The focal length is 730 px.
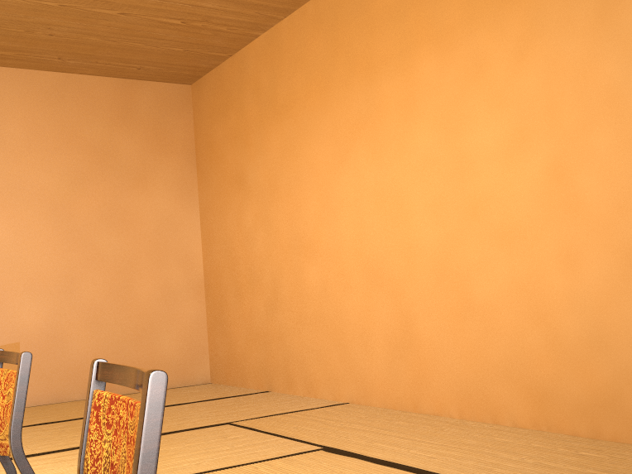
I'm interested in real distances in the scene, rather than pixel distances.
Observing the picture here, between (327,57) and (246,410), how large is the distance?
2.19 meters

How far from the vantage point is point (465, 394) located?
3.57 m

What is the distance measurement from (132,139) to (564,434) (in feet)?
13.3

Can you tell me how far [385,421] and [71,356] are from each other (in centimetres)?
278

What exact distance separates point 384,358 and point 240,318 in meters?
1.72

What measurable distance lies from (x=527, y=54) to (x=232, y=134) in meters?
2.80

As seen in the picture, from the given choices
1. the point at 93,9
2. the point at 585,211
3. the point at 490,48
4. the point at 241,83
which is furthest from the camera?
the point at 241,83

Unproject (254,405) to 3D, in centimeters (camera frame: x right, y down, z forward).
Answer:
(-38, 105, 452)

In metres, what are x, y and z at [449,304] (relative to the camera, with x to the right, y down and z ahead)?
(0.66, 0.34, 3.66)

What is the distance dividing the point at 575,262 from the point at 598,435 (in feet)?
2.29

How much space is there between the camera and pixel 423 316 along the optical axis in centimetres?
382

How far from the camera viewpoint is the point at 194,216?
6074mm

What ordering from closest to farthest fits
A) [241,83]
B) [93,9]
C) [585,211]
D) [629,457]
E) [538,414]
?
[629,457]
[585,211]
[538,414]
[93,9]
[241,83]

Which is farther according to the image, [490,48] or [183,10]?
[183,10]

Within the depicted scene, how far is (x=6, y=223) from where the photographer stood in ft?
17.2

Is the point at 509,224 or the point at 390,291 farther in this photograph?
the point at 390,291

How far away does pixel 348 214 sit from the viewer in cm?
435

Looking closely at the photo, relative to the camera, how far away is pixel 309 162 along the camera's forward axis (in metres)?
4.69

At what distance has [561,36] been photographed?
3.10 meters

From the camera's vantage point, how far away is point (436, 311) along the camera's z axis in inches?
147

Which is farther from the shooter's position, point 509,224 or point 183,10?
point 183,10

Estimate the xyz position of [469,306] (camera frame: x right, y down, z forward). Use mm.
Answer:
(735, 334, 3546)

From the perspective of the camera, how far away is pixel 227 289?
18.7ft
